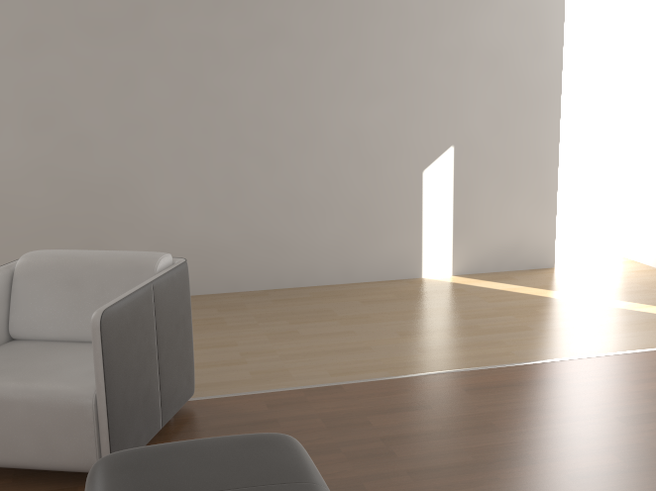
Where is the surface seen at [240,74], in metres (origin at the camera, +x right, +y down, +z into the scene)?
(-0.56, -1.10, 5.73)

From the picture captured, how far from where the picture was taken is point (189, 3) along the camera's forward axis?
5572mm

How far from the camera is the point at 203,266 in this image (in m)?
5.89

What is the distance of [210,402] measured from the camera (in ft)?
12.9

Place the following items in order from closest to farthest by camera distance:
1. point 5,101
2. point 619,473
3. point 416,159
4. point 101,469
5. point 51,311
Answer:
1. point 101,469
2. point 619,473
3. point 51,311
4. point 5,101
5. point 416,159

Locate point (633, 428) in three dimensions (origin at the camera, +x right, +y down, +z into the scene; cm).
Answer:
(125, 75, 354)

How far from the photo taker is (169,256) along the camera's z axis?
375 cm

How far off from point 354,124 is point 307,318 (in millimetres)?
1461

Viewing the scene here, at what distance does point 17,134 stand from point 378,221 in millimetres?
2400

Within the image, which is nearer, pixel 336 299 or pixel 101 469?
pixel 101 469

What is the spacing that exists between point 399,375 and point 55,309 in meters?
1.63

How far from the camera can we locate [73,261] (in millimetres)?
3682

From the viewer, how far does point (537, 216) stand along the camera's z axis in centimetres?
643

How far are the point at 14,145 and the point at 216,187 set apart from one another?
126 centimetres

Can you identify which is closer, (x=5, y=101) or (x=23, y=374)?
(x=23, y=374)

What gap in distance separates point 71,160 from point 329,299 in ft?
6.04

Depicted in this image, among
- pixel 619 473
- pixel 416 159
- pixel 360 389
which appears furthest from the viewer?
pixel 416 159

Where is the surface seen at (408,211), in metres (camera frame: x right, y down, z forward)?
(0.57, -0.24, 6.18)

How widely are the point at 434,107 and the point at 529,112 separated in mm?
726

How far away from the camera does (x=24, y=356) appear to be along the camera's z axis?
3.42 metres

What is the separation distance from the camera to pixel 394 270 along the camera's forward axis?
245 inches

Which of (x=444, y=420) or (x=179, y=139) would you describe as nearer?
(x=444, y=420)

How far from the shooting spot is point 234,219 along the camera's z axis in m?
5.88
